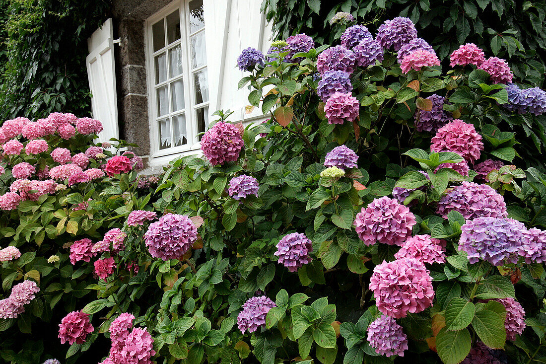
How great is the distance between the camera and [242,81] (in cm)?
174

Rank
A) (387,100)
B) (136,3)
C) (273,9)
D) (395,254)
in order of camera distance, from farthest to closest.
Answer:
(136,3), (273,9), (387,100), (395,254)

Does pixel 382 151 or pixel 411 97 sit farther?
pixel 382 151

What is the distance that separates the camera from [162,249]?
57.5 inches

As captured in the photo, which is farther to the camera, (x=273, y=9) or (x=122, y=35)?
(x=122, y=35)

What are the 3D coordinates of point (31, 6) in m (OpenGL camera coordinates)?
(-2.82, 2.05, -4.28)

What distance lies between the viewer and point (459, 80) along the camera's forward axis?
167 cm

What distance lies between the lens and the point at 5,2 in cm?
537

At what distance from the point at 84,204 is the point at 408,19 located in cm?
209

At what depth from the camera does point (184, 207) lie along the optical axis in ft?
5.94

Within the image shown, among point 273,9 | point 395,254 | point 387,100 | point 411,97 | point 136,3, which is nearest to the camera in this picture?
point 395,254

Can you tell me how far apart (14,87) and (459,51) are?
5137 mm

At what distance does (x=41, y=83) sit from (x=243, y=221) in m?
4.04

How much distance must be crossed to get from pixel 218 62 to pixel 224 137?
5.88ft

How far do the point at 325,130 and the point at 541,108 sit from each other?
928mm

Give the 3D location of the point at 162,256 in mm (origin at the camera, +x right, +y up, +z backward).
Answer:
(-446, -301, -1471)

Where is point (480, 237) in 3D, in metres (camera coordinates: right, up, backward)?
(0.51, -0.13, -0.89)

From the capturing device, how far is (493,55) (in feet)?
6.12

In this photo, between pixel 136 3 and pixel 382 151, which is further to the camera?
pixel 136 3

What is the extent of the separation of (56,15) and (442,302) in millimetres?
4855

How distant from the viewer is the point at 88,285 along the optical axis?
7.54 feet

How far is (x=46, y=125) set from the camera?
2.83 m

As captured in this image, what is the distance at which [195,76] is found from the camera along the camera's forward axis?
3.77 m
